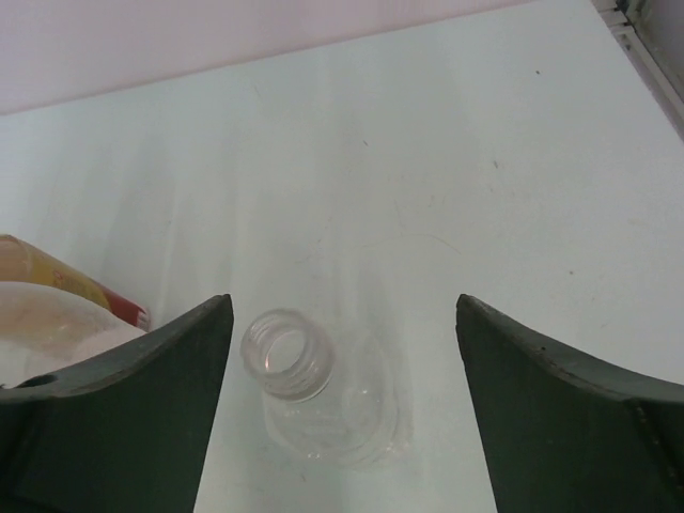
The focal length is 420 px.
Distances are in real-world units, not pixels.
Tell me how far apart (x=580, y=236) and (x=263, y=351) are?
0.289m

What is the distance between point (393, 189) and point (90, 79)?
1.445ft

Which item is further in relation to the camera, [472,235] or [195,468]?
[472,235]

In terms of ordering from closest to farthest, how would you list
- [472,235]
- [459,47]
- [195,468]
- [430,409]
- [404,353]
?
[195,468], [430,409], [404,353], [472,235], [459,47]

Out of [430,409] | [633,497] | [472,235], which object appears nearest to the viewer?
[633,497]

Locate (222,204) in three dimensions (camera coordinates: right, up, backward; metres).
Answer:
(-0.130, 0.057, -0.437)

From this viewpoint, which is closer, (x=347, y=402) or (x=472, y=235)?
(x=347, y=402)

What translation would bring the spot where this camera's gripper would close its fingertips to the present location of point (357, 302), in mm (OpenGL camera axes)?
(11, -21, -212)

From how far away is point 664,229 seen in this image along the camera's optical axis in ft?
1.138

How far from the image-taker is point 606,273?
338mm

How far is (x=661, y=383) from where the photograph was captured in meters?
0.077

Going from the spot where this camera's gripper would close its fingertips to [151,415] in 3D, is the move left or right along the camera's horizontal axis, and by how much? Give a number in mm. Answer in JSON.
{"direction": "left", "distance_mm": 41}

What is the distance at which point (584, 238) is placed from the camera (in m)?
0.354

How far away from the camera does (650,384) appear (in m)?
0.074

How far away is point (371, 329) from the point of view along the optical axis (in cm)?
34.9

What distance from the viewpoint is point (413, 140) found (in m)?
0.434

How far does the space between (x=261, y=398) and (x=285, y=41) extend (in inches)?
17.11

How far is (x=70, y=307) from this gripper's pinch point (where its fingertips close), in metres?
0.157

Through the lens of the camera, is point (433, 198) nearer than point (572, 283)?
No

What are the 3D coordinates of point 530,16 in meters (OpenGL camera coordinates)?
(0.220, 0.290, -0.494)

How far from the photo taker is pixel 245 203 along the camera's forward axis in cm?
43.3

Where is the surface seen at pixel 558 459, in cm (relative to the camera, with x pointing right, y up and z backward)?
(4.0, -3.8, -7.8)

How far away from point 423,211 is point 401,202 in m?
0.024

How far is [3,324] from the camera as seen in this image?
18.4 centimetres

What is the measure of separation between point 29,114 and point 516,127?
0.628 m

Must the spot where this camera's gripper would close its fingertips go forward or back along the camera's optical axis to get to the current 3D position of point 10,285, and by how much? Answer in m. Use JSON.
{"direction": "forward", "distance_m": 0.044}

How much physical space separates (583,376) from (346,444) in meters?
0.264
